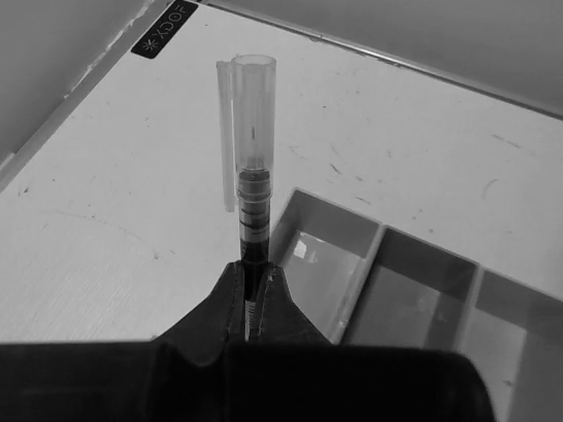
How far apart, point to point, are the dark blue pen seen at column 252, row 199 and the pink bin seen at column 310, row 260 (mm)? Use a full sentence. The 3D distance between the dark blue pen seen at column 252, row 199 and the pink bin seen at column 310, row 260 comes to 254 millimeters.
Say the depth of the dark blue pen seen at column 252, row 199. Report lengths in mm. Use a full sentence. The distance between the camera and the dark blue pen seen at column 252, row 199 comes out to 115 millimeters.
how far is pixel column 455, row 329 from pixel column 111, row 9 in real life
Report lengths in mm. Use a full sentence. The segment joining pixel column 111, row 9 and pixel column 455, row 329 has a length of 512 millimeters.
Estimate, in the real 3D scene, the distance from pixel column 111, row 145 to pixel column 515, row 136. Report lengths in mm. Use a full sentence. The real-world distance between pixel column 111, row 145 and pixel column 515, row 136 is approximately 428 millimeters.
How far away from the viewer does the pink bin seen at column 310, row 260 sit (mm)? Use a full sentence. Relative to the camera, the pink bin seen at column 310, row 260 sits at a depth of 362 millimeters.
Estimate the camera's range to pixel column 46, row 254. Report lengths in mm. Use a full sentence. Pixel column 46, row 254 has a depth from the camera of 365 millimeters.
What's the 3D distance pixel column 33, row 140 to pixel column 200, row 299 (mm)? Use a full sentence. The distance separating pixel column 33, row 140 and pixel column 200, row 299 is roughly 260 millimeters.
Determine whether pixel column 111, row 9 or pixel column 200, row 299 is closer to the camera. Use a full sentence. Looking at pixel column 111, row 9 and pixel column 200, row 299, what sits nearer the lens is pixel column 200, row 299.
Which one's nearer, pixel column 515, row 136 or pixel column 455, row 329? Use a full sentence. Of pixel column 515, row 136 and pixel column 455, row 329, the one in front from the camera's view is pixel column 455, row 329.
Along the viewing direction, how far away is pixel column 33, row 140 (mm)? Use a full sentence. From the viewpoint of this photo, pixel column 33, row 140 is 427 millimeters away.
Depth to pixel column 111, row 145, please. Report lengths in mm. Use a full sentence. Along the camera's viewing axis, pixel column 111, row 145 is 424 millimeters out.
